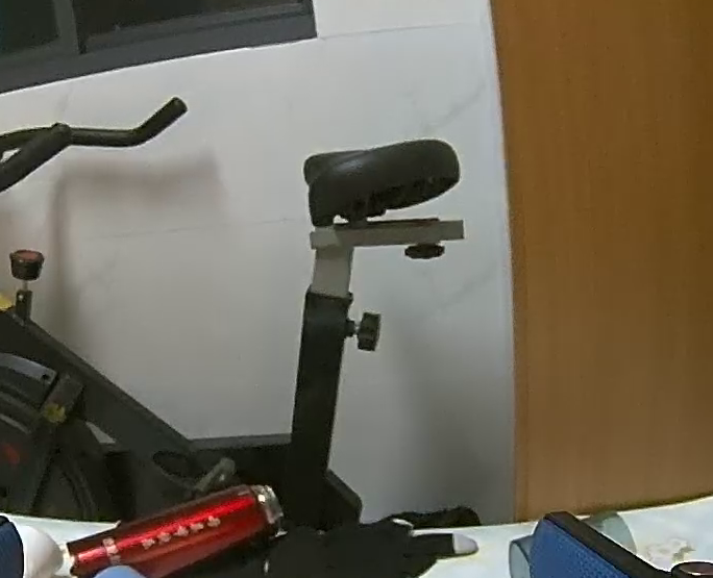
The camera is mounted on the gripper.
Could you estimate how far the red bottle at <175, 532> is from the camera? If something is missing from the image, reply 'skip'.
0.639 m, roughly.
